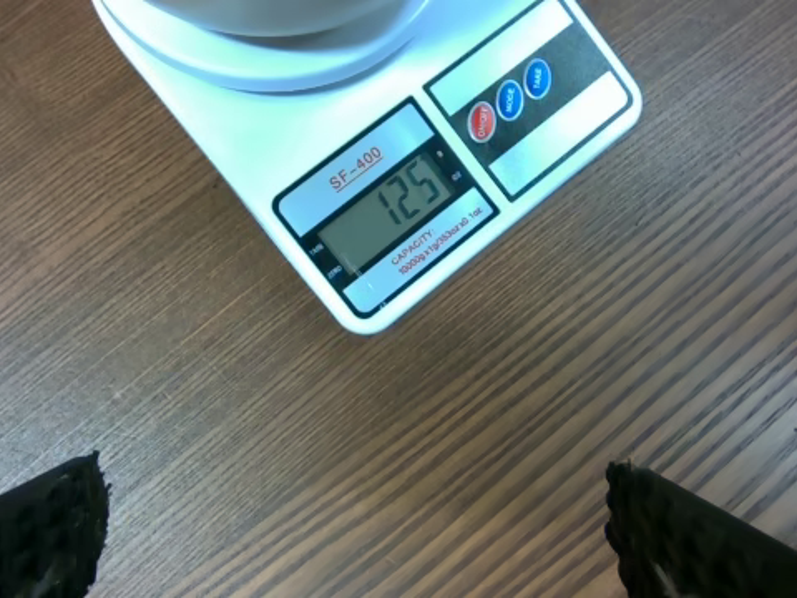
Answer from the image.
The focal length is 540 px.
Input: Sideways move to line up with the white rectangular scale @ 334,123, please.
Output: 1.3 cm left
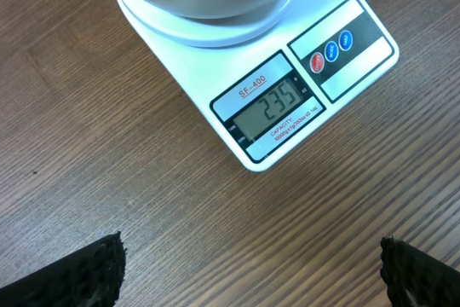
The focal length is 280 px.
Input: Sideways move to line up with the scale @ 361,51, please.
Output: 7.7 cm right
